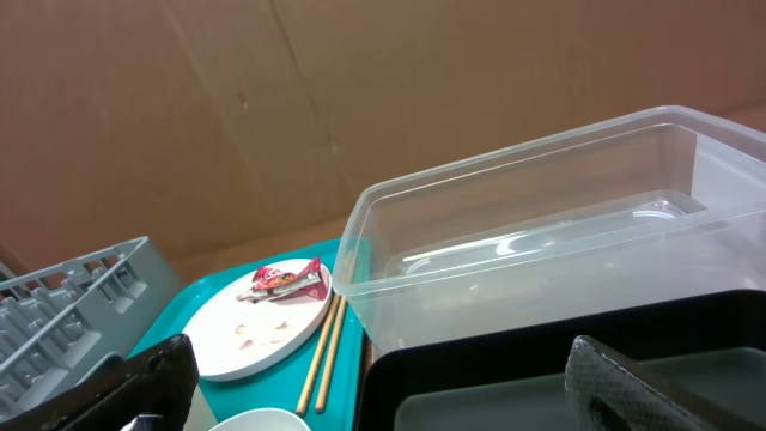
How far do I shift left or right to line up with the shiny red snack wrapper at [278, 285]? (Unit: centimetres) Left by 12.5 centimetres.
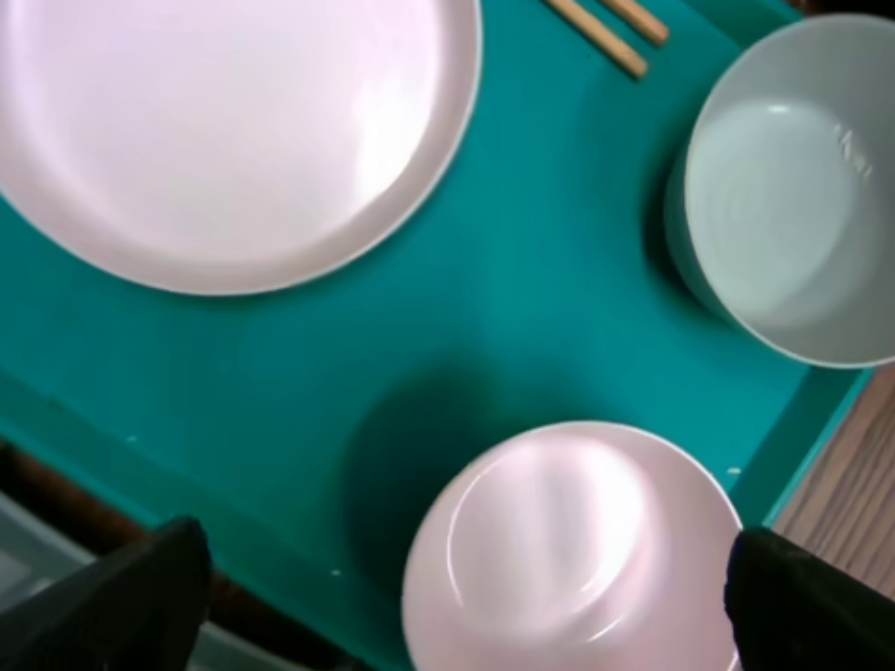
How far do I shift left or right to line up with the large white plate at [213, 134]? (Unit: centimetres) Left by 9.8 centimetres.
